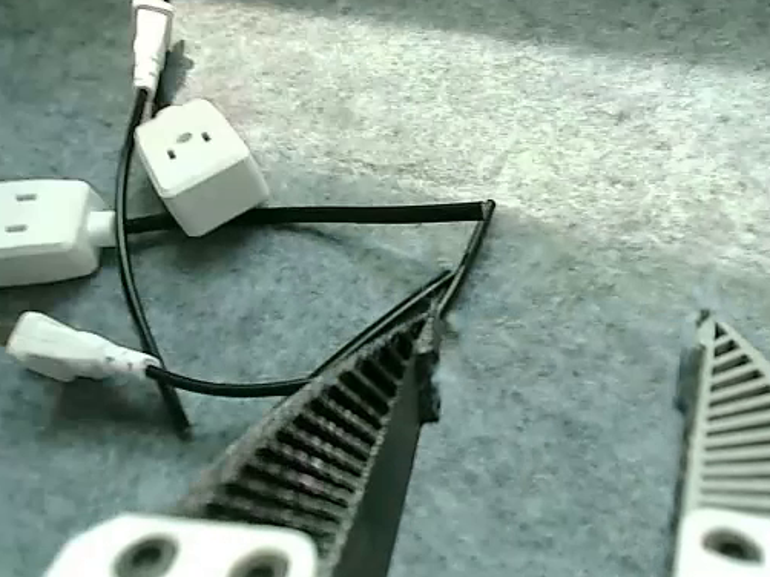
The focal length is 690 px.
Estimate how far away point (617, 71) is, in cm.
24.4
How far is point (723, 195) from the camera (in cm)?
21.0
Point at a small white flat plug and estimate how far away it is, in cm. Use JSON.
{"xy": [66, 349], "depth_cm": 19.0}
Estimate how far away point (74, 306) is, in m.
0.217
